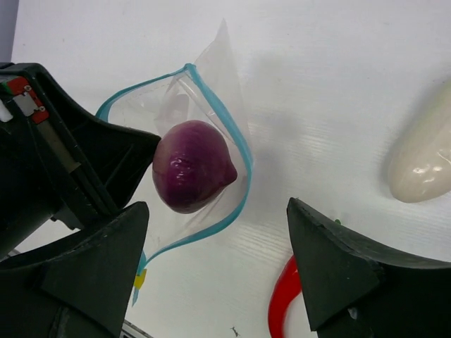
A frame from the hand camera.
If the red chili near 287,289 started tipping sideways toward the round purple-red onion, which side of the red chili near 287,289, right or left as the camera sees it, would need a brace?
A) right
B) left
=> B
Suppose a cable pulls the red chili near 287,289 and the round purple-red onion toward the lens at the same speed. Does the round purple-red onion arrive first?
A) no
B) yes
=> B
Suppose the image is mirrored top-to-bottom; is the red chili near 287,289 then positioned lower in it than the round purple-red onion?
A) yes
B) no
=> B
Cutting a taut straight cable from the camera to each object, which object, the round purple-red onion or the red chili near 287,289, gets the longer cable?
A) the round purple-red onion
B) the red chili
=> B
A speaker who always confuses left and right asks for 'the right one' of the round purple-red onion and the red chili near 287,289 in this picture. Which do they actually want, the red chili near 287,289 or the round purple-red onion?
A) the round purple-red onion
B) the red chili
=> A
